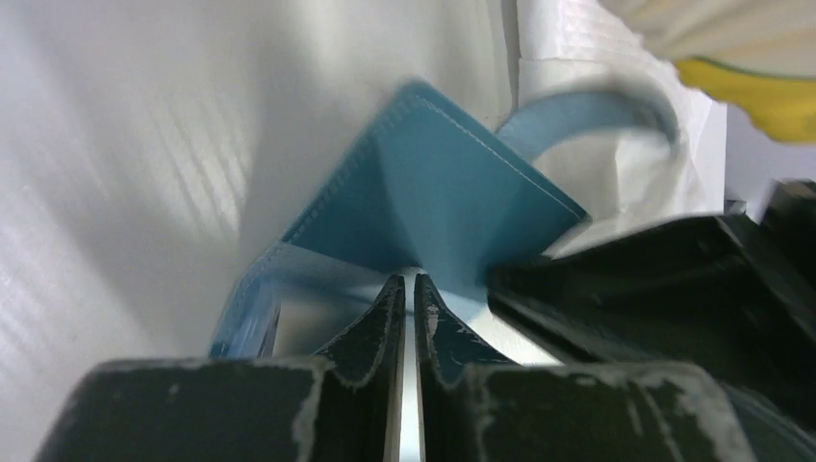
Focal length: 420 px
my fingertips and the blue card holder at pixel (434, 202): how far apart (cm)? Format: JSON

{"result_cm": 3.1}

